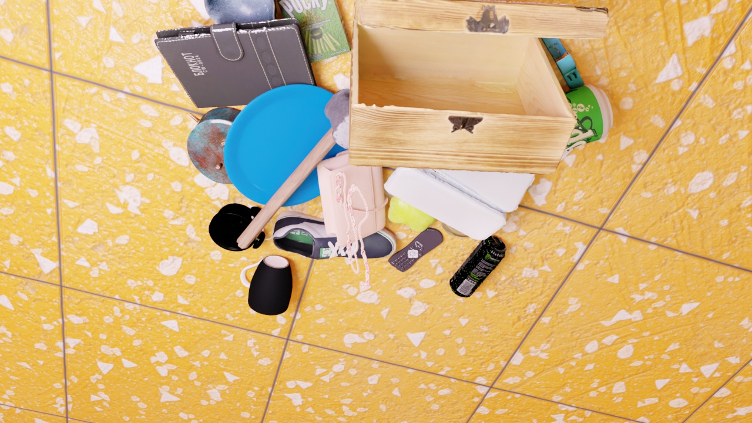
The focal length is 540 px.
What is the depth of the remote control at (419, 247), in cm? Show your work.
Edge pixels: (394, 267), (439, 231)
Real size parallel to the image plane: about 11.4 cm
Apparent size = sqrt((439 - 394)^2 + (267 - 231)^2) = 58 px
Distance from the camera = focal length * real size / apparent size = 540 * 11.4 / 58 = 106.1 cm
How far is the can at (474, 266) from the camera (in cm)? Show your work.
Edge pixels: (500, 238), (455, 294)
Real size parallel to the image plane: about 13.8 cm
Apparent size = sqrt((500 - 455)^2 + (294 - 238)^2) = 72 px
Distance from the camera = focal length * real size / apparent size = 540 * 13.8 / 72 = 103.5 cm
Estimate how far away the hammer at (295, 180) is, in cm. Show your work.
Edge pixels: (348, 89), (242, 249)
Real size parallel to the image plane: about 31.2 cm
Apparent size = sqrt((348 - 242)^2 + (249 - 89)^2) = 192 px
Distance from the camera = focal length * real size / apparent size = 540 * 31.2 / 192 = 87.8 cm
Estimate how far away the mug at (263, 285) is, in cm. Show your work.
Edge pixels: (268, 255), (268, 315)
Real size parallel to the image plane: about 12.0 cm
Apparent size = 315 - 255 = 60 px
Distance from the camera = focal length * real size / apparent size = 540 * 12.0 / 60 = 108.0 cm
